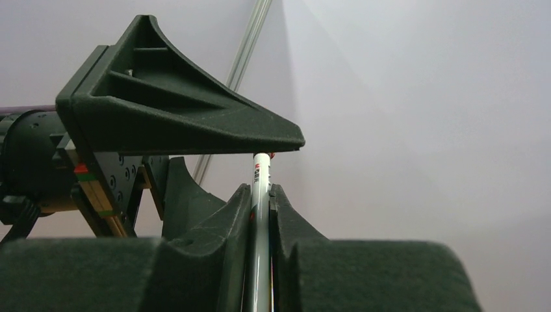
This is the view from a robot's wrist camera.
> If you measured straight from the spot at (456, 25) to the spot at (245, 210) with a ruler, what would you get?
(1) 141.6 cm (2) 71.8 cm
(2) 71.8 cm
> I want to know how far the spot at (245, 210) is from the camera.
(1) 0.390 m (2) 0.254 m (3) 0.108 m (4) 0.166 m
(3) 0.108 m
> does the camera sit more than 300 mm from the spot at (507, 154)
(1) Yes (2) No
(1) Yes
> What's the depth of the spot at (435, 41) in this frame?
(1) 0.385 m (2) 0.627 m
(2) 0.627 m
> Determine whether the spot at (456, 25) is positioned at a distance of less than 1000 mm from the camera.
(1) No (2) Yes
(2) Yes
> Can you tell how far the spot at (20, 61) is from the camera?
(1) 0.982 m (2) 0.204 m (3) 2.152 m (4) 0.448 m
(4) 0.448 m
